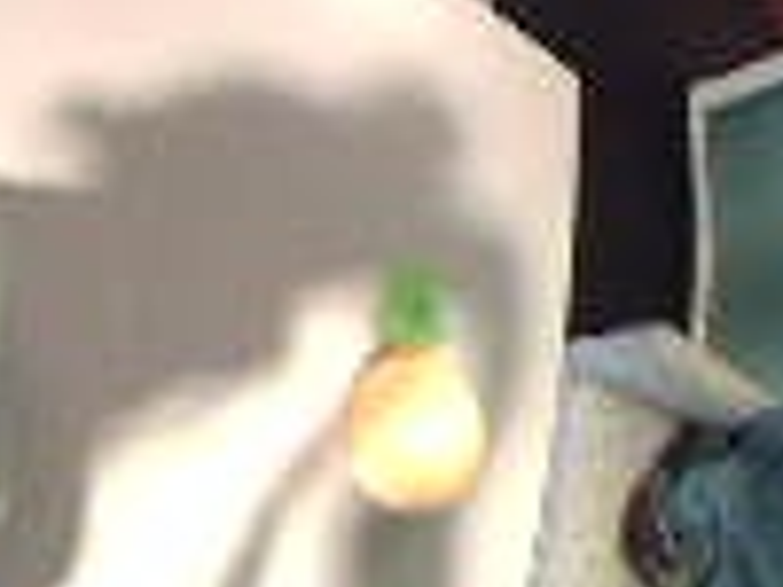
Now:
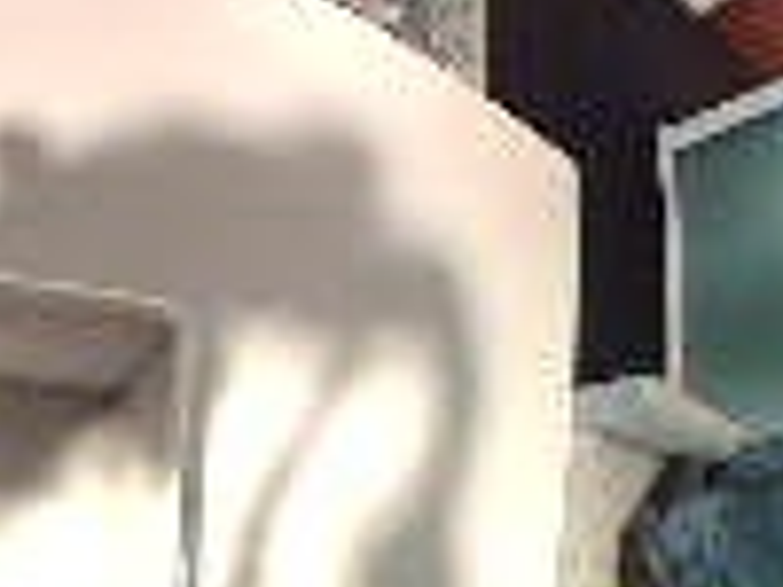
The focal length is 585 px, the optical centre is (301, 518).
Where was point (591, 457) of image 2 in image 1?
[594, 413]
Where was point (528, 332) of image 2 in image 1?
[518, 267]
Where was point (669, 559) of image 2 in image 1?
[679, 529]
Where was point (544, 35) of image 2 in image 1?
out of view
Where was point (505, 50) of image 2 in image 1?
out of view
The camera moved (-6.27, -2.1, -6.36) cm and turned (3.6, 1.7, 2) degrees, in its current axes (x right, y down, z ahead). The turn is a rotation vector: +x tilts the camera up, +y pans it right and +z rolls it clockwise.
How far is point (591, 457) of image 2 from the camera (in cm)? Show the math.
Match in image 1: (594, 413)
Lens distortion: too large to triangulate
Depth by eye: about 107.6 cm
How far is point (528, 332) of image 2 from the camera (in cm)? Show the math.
Match in image 1: (518, 267)
Lens distortion: too large to triangulate
Depth by eye: about 55.6 cm
